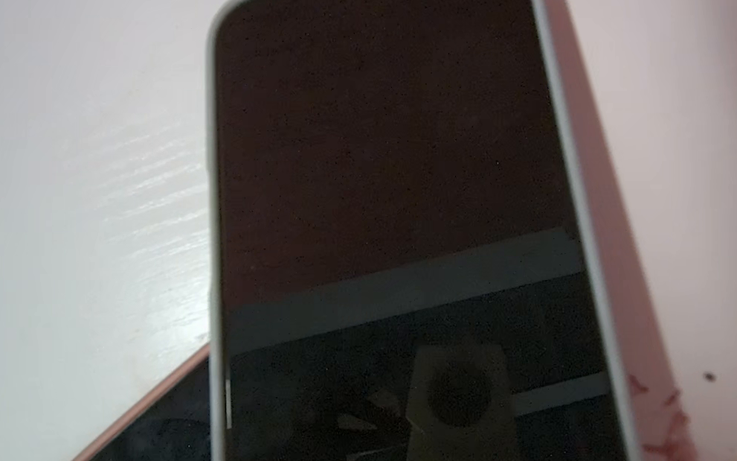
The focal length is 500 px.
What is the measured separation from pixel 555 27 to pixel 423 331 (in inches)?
2.86

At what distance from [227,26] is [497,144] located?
2.72 inches

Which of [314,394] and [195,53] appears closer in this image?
[314,394]

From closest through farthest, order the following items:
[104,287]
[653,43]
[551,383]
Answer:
[551,383], [653,43], [104,287]

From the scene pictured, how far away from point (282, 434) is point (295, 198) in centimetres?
4.5

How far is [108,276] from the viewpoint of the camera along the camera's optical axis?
0.134 m

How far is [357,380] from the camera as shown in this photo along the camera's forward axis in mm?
96

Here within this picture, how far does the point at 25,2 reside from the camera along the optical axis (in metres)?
0.158

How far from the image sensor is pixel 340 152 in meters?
0.109

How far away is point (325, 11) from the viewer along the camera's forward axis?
0.119 m

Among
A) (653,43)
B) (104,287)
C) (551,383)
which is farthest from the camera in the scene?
(104,287)

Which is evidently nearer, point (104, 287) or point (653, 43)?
point (653, 43)

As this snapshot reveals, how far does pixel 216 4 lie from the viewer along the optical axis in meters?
0.141

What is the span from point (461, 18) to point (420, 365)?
0.070 m

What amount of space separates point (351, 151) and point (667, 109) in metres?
0.069

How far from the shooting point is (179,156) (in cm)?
13.5

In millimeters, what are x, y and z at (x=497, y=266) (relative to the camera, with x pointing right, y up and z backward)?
(26, -7, -96)

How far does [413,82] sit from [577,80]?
3.8 cm

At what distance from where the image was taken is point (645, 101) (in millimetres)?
108

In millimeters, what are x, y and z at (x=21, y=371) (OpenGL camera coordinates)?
(-91, -35, -136)

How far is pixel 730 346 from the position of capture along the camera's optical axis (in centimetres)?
9.5

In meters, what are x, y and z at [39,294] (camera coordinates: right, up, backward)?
(-0.088, -0.016, -0.139)

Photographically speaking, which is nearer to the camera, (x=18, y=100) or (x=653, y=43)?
(x=653, y=43)
